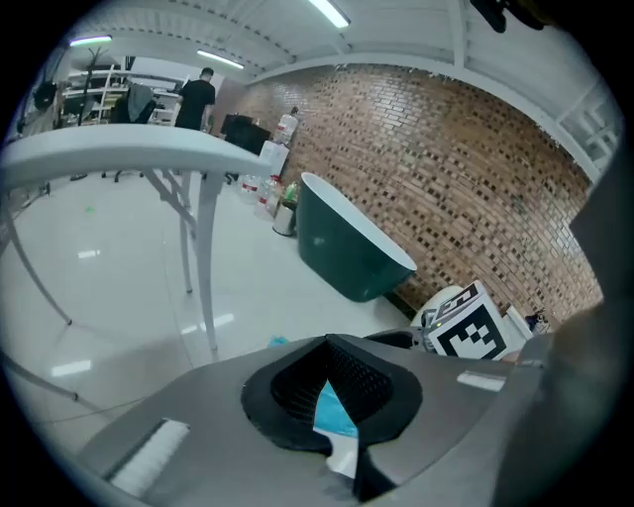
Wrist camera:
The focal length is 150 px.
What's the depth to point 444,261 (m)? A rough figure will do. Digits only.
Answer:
1.07
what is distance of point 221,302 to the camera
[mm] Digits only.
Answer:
686
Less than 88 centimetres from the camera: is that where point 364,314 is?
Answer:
nope
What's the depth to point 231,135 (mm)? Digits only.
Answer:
1864
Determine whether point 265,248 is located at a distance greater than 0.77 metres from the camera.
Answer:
yep
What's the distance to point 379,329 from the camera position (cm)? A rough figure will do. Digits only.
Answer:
104
